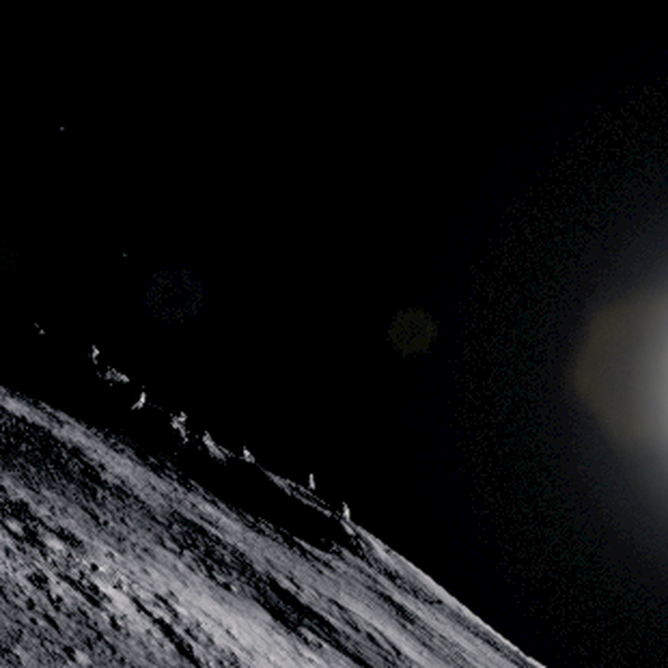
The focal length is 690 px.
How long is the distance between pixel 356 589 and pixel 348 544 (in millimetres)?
17164

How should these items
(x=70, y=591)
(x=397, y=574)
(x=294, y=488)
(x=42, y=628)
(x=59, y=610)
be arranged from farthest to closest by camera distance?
(x=294, y=488)
(x=397, y=574)
(x=70, y=591)
(x=59, y=610)
(x=42, y=628)

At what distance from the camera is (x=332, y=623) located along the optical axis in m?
34.5

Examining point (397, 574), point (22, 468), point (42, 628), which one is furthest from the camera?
point (397, 574)

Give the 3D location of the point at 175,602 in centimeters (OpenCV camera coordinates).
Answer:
(-512, 860, 2203)

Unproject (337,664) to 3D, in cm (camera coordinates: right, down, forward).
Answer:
(4, 1257, 2643)

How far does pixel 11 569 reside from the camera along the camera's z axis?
52.8 ft

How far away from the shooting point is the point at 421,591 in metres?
71.7

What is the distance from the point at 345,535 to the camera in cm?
6856

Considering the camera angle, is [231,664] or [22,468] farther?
[22,468]

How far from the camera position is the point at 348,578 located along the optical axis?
5305 cm

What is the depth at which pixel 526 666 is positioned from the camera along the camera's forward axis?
67.2 m

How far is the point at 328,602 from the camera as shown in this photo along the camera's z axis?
39.4 metres

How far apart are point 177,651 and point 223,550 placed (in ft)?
66.7

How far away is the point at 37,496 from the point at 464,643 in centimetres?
4077

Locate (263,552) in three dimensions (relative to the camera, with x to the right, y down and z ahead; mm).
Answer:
(-4483, 13688, 43097)

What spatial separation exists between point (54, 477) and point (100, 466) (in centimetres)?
820

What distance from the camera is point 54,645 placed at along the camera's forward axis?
12586 mm

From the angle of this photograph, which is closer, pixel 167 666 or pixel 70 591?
pixel 167 666

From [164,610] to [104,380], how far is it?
2137 inches

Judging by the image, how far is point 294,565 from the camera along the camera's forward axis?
1760 inches

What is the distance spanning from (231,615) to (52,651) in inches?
534

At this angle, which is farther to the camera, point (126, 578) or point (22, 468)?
point (22, 468)
